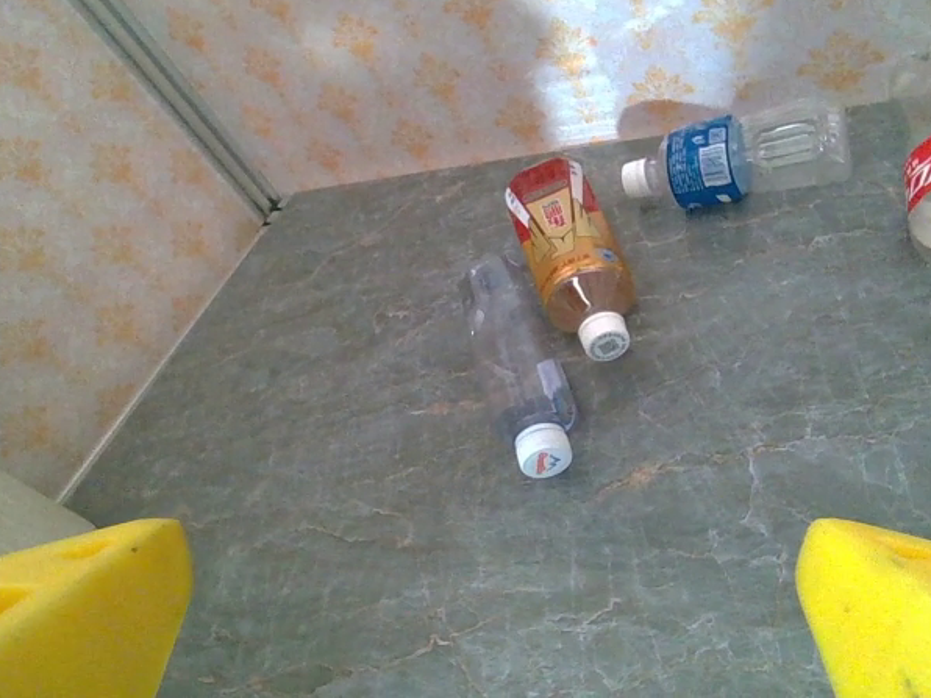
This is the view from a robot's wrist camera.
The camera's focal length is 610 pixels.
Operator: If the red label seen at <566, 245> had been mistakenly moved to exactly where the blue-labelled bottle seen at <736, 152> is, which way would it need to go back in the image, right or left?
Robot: left
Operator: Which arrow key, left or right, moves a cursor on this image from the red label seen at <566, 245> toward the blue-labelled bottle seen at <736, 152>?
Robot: right
